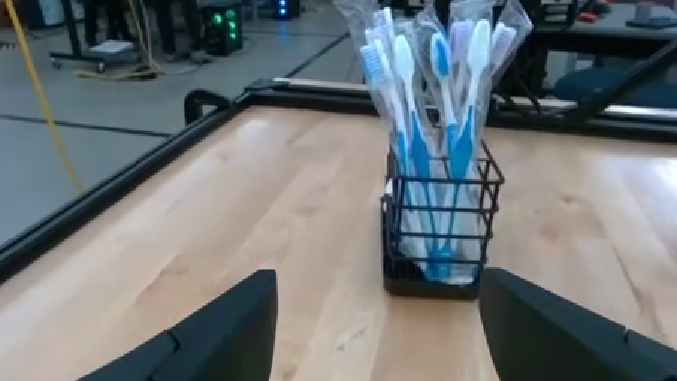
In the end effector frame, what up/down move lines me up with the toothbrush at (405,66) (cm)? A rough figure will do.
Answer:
Up by 3 cm
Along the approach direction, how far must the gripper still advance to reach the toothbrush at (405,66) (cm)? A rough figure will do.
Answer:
25 cm
